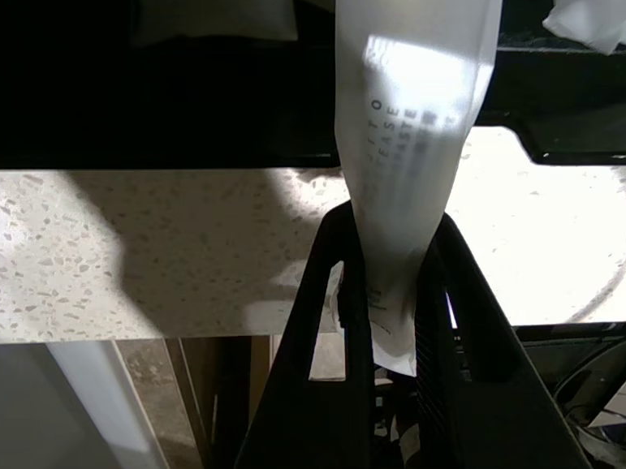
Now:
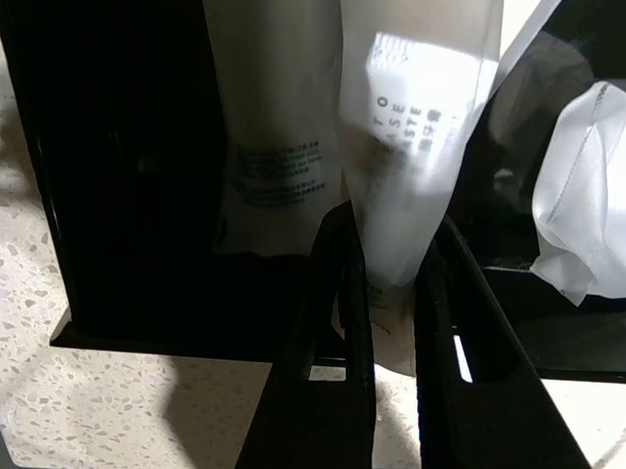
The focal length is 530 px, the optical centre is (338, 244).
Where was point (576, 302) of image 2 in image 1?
[606, 52]
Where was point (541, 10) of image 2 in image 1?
out of view
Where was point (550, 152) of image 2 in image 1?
out of view
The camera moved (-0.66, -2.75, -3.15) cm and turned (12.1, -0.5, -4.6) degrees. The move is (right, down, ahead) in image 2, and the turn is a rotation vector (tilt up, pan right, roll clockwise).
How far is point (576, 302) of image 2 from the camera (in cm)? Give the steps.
Same point in image 1: (606, 52)
Lens distortion: small
Corrected for the turn = (606, 52) rotated by (-12.1, 0.5, 4.6) degrees = (609, 191)
Disparity in y = 191 - 302 = -111 px
Pixels from centre = 191 - 244 = -53 px
Depth = (focal length × move down - pixels from centre × move ahead) / disparity = (530 × (-2.75) - (-53) × (-3.15)) / (-111) = (-1457.5 - 166.95) / (-111) = -1624.45 / (-111) = 14.6 cm
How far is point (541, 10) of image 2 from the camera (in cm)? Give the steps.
Same point in image 1: out of view, so can't triangulate
Depth ≈ 12.7 cm
